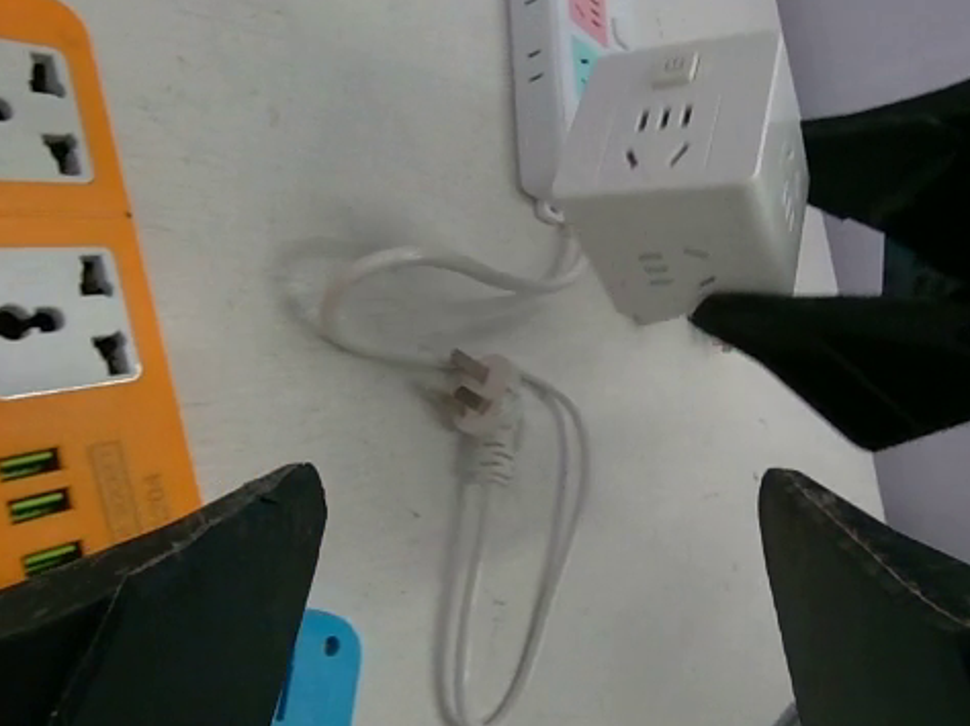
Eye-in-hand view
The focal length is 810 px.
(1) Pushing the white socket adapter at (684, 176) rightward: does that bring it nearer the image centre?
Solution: no
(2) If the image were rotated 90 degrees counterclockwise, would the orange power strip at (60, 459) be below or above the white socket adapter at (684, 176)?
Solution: below
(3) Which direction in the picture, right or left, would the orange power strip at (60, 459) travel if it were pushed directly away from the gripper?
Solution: left
